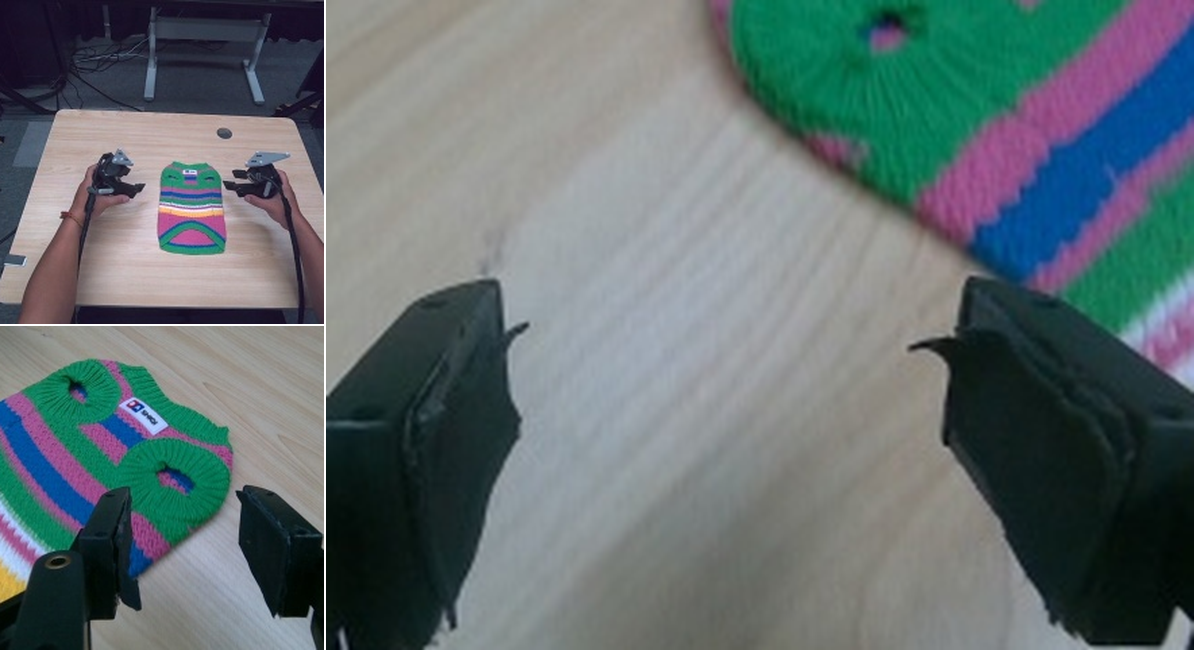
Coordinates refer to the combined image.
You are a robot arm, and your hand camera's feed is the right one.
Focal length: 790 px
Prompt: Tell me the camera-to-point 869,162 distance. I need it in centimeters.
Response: approx. 17.3 centimeters

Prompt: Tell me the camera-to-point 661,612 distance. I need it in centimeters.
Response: approx. 13.1 centimeters

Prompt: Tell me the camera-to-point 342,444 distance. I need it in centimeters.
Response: approx. 6.8 centimeters

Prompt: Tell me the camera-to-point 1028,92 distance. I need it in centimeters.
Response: approx. 18.2 centimeters

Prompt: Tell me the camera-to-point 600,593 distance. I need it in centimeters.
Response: approx. 13.1 centimeters

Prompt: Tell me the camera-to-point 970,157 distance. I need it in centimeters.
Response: approx. 17.2 centimeters

